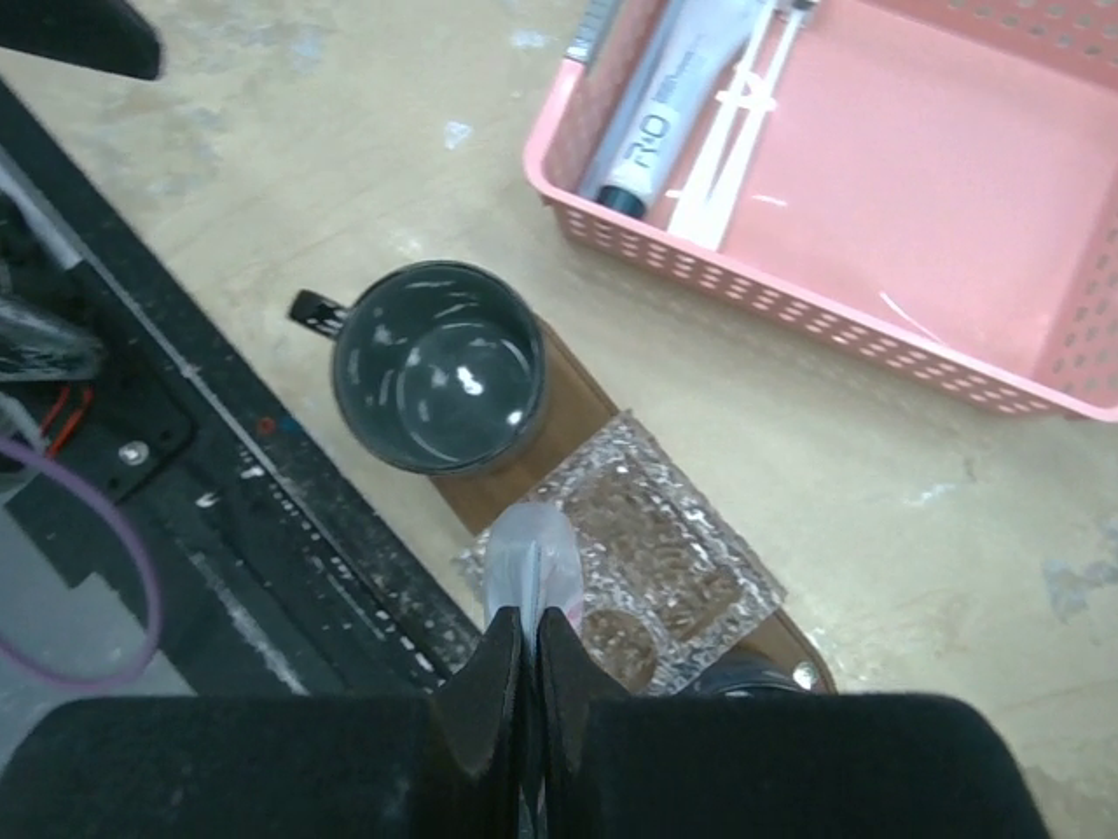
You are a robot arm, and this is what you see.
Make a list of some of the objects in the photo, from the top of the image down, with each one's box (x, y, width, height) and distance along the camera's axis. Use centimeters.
1. dark gray mug: [290, 260, 257, 215]; 39.8 cm
2. brown tray: [433, 322, 404, 372]; 39.7 cm

